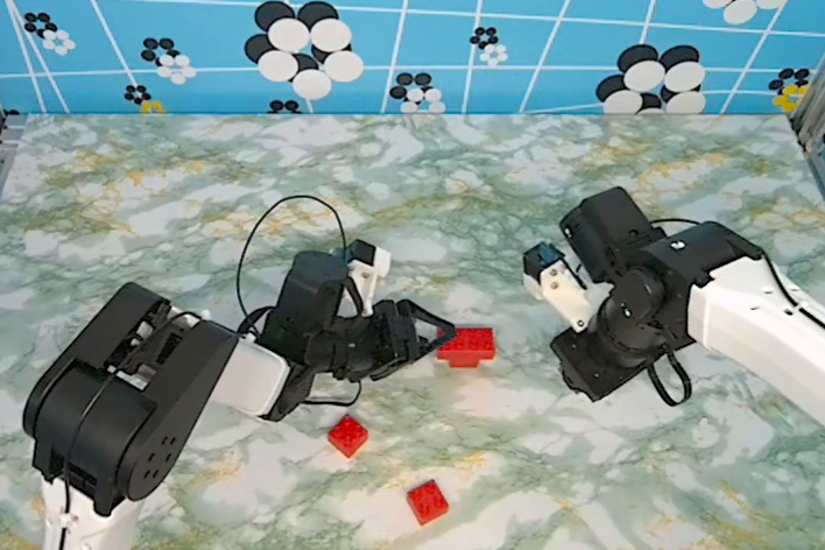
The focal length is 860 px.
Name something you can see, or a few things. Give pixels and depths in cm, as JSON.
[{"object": "small red lego brick", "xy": [429, 505], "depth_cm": 86.6}]
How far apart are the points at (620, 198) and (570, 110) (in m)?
0.558
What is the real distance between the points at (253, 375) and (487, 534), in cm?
33.3
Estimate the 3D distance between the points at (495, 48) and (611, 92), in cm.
19.1
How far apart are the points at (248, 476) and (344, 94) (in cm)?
55.6
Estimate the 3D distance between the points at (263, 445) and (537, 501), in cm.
29.4
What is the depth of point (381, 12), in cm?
114.1
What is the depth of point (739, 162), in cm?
118.4
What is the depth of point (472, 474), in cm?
90.4
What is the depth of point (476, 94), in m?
1.225
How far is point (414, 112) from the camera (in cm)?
125.8
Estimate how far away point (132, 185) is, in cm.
116.0
